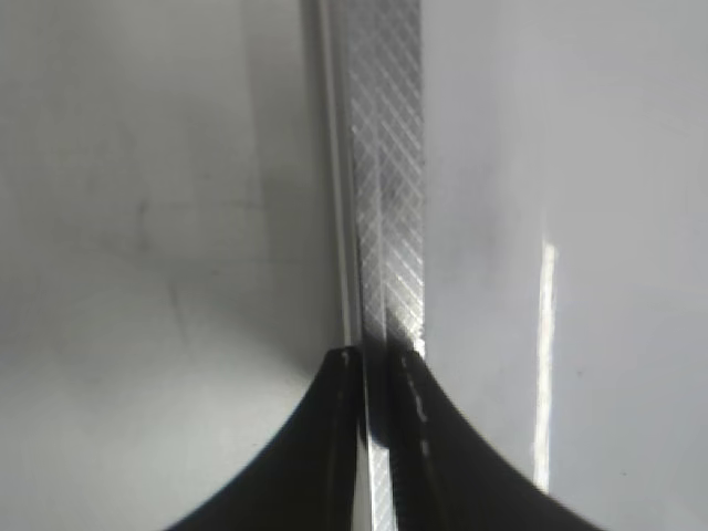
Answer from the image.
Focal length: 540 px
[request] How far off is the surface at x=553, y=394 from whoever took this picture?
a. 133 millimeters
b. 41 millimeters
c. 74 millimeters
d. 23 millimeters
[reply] a.
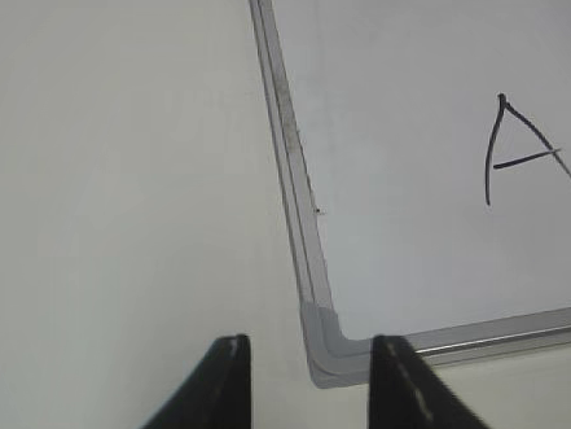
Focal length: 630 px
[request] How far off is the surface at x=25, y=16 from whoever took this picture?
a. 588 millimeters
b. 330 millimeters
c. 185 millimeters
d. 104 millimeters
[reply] a.
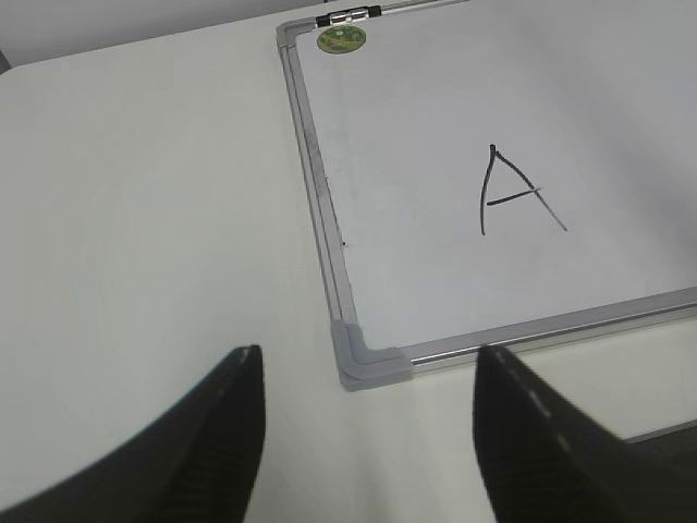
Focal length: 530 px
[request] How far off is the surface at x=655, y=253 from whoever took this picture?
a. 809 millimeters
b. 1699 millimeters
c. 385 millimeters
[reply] c.
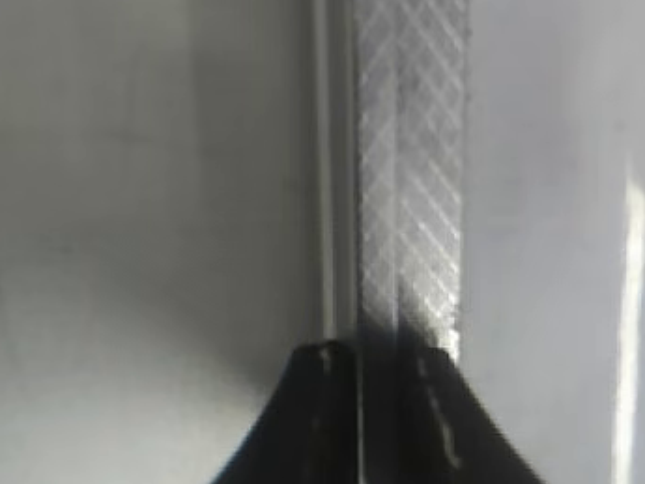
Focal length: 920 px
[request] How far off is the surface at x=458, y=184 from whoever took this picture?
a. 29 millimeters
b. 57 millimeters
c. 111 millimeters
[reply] c.
